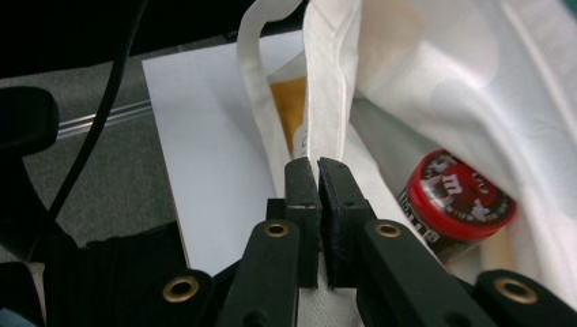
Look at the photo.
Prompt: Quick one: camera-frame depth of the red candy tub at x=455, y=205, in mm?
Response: About 187 millimetres

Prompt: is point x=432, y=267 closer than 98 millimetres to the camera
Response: Yes

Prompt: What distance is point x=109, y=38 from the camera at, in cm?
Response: About 104.2 centimetres

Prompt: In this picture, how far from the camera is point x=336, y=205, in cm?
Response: About 8.3 centimetres

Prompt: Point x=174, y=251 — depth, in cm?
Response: About 37.1 centimetres

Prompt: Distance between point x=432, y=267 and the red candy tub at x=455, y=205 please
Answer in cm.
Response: About 14.8 centimetres

